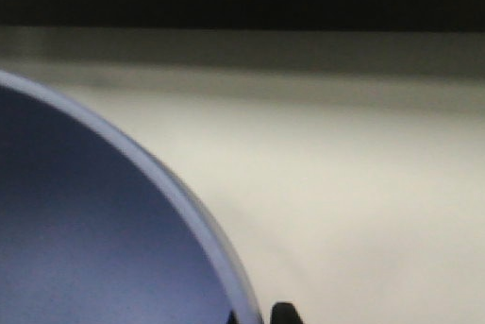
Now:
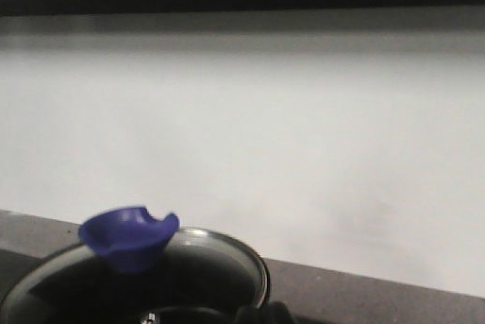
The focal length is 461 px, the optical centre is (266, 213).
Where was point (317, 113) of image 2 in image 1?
[355, 204]
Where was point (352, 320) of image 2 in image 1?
out of view
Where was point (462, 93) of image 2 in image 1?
out of view
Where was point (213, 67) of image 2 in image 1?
[209, 128]
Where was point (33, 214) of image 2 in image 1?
out of view
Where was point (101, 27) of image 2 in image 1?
[60, 65]
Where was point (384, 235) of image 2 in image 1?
out of view
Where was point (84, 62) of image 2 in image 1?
hidden
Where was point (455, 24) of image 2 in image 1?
out of view
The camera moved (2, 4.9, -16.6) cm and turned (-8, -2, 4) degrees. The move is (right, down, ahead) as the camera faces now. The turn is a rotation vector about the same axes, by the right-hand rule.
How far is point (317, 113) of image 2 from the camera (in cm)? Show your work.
Match in image 1: (355, 204)
Lens distortion: small
With the camera's turn undone = (355, 204) rotated by (8, 2, -4) degrees = (370, 132)
Disparity in x = 370 - 317 = 53 px
Pixels from centre = 370 - 266 = 104 px
Depth = (focal length · move right - pixels from centre · move ahead) / disparity = (461 · 2 - 104 · (-16.6)) / 53 = (922 - (-1726.4)) / 53 = 2648.4 / 53 = 50.0 cm
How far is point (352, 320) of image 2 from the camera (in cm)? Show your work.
Match in image 1: out of view, so can't triangulate
Estimated depth ≈ 49.6 cm
